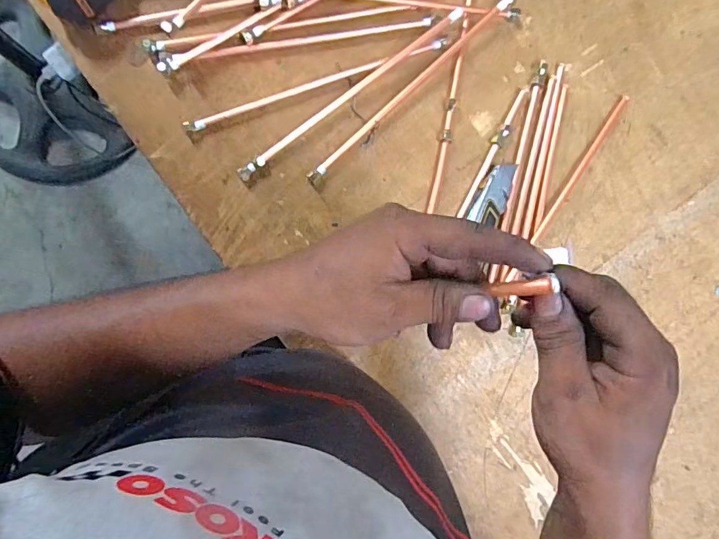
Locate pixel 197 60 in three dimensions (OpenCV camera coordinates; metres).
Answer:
(-0.170, -0.220, 0.506)

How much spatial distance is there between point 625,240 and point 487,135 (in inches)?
8.31

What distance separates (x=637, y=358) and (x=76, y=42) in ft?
1.853

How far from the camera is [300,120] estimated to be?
0.531 metres

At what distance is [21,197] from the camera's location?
1.212 metres

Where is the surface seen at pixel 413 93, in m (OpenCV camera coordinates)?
(0.061, -0.197, 0.537)

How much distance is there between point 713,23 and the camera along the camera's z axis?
58.4 cm

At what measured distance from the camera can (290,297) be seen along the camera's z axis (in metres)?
0.260

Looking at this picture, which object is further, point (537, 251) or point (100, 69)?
point (100, 69)

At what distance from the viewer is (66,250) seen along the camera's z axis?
123.1 centimetres

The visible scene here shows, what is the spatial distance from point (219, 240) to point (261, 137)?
0.401ft

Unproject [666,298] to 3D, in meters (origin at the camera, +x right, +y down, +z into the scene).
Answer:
(0.374, 0.035, 0.582)

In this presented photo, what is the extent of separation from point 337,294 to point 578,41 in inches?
19.83

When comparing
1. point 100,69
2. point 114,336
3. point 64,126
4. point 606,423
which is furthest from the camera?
point 64,126

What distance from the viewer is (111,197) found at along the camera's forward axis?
4.076 ft

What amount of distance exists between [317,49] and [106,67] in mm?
221

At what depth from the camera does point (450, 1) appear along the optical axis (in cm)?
54.6

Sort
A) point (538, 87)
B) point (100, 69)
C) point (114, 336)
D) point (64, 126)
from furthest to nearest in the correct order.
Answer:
point (64, 126) → point (538, 87) → point (100, 69) → point (114, 336)

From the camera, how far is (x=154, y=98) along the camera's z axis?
50.2cm

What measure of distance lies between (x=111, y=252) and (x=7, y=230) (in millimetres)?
247

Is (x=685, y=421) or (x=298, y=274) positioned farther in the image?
(x=685, y=421)

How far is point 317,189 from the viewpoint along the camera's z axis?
53.0 centimetres

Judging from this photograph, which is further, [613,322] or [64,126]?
[64,126]
